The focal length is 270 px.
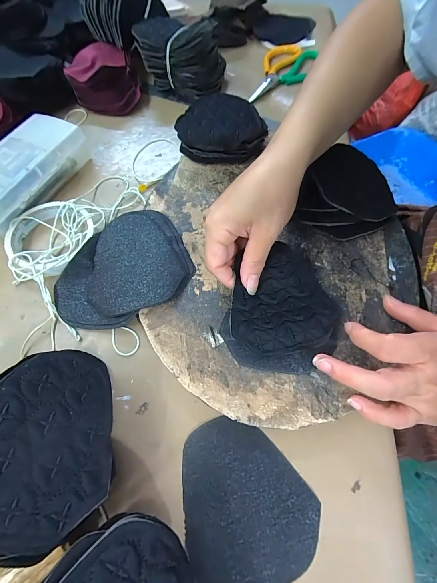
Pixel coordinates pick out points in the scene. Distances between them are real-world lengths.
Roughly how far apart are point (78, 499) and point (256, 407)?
13.2 centimetres

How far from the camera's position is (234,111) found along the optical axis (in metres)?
0.337

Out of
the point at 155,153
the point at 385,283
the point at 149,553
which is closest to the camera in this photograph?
the point at 149,553

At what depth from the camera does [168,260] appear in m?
0.273

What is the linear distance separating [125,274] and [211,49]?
367mm

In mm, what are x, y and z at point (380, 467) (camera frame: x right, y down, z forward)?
(130, 140, 220)

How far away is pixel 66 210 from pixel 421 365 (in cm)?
36.6

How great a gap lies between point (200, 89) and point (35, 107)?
8.99 inches

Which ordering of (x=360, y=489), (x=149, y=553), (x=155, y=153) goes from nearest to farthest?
1. (x=149, y=553)
2. (x=360, y=489)
3. (x=155, y=153)

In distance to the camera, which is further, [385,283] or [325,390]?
[385,283]

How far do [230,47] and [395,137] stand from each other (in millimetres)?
1098

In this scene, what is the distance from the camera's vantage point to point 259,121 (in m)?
0.331

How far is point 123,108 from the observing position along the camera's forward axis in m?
0.401

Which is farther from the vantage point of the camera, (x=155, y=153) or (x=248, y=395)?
(x=155, y=153)

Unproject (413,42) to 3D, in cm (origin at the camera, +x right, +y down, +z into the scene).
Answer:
(16.5, -21.1, 23.3)

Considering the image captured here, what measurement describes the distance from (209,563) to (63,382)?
0.531 feet

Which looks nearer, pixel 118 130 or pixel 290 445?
pixel 290 445

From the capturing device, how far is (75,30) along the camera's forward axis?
0.404m

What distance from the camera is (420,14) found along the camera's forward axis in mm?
219

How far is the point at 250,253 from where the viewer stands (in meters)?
0.243

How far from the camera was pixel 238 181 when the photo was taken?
0.758ft

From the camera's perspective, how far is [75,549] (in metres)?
0.150

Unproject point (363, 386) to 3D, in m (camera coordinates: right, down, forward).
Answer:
(0.105, 0.068, 0.199)
